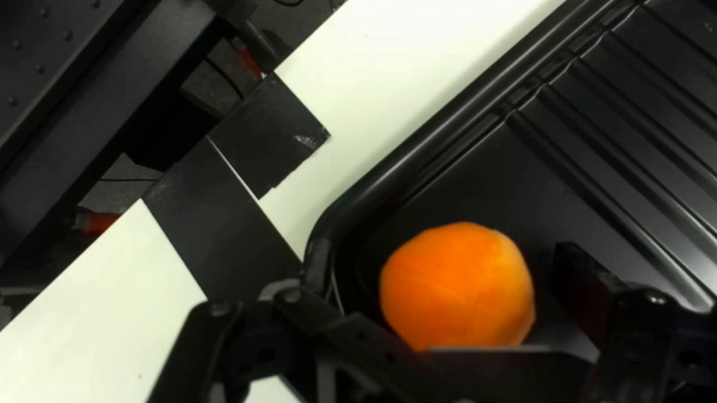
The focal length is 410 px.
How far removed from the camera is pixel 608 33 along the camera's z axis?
179 mm

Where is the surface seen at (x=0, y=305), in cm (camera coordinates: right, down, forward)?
(-19.5, 5.6, 22.3)

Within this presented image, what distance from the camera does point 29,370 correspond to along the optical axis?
0.226 meters

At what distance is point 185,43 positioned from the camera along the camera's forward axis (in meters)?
0.240

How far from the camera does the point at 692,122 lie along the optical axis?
6.63 inches

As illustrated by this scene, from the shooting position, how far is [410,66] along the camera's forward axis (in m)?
0.200

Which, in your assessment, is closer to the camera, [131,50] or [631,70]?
[631,70]

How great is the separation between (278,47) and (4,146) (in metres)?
0.173

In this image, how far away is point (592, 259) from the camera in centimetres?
13.7

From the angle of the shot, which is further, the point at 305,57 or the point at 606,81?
the point at 305,57

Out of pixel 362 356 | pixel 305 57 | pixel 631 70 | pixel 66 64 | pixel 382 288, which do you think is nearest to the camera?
pixel 362 356

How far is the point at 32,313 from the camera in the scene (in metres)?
0.231

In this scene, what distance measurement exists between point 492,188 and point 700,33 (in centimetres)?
10.7

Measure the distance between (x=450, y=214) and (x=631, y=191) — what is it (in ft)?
0.242

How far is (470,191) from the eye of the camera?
184 mm

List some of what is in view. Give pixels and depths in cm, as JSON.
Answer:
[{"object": "toy", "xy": [456, 286], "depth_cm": 13.7}]

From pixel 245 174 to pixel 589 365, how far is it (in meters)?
0.172

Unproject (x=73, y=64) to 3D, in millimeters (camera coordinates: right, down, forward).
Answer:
(-169, -81, 242)
